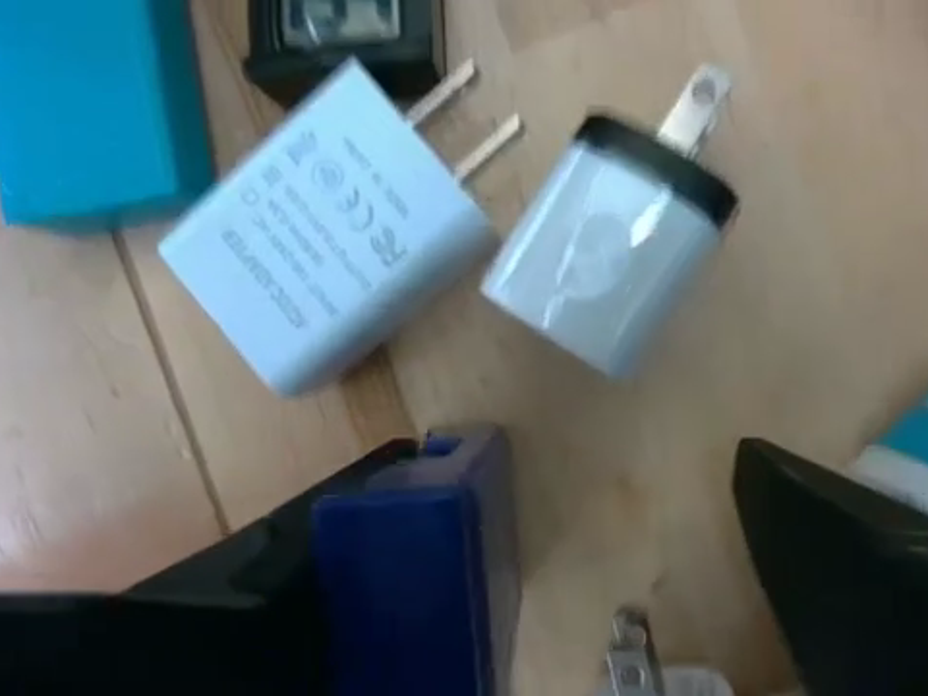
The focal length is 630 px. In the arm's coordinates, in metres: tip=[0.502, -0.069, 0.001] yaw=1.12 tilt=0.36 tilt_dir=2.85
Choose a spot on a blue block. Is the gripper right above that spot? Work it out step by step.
Blue block: pixel (87, 64)
Where the gripper would land: (581, 453)
Offset right in the image ≈ -0.088 m
Offset up in the image ≈ 0.072 m
Image right, in the arm's axes = (cos(yaw), sin(yaw)) = (cos(1.12), sin(1.12)) = (0.436, 0.900)
Image up, in the arm's axes = (-sin(yaw), cos(yaw)) = (-0.900, 0.436)
Move = offset right * image right + offset up * image up = -0.088 * (0.436, 0.900) + 0.072 * (-0.900, 0.436) = (-0.103, -0.048) m
Goal = tip + move = (0.502, -0.069) + (-0.103, -0.048) = (0.399, -0.117) m
Length of the move = sqrt((-0.103)^2 + (-0.048)^2) = 0.114 m
Lined up (within 0.02 m)? 0.114 >= 0.02, so no
